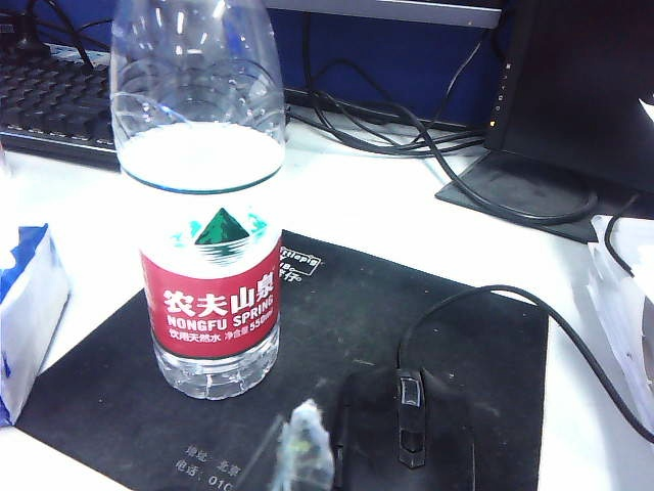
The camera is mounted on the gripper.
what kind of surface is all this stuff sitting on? a white desk
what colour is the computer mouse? it's black
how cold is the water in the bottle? i can't tell the water's temperature from a photo.
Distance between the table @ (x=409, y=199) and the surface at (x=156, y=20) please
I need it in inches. My estimate is 12.2 inches.
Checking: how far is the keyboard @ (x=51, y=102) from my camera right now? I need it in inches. It's roughly 17.3 inches from the lens.
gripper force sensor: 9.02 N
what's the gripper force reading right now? 9.02 N
